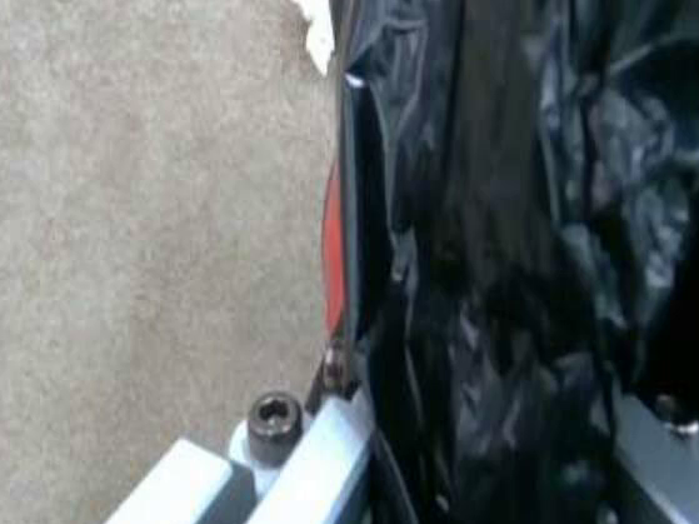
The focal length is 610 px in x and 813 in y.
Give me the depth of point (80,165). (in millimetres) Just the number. 458
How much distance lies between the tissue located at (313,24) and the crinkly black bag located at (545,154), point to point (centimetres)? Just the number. 50.3
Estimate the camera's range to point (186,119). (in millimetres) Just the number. 496
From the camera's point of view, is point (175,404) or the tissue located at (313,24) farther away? tissue located at (313,24)
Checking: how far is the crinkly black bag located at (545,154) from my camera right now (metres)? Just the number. 0.062
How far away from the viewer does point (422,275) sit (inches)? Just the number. 3.0
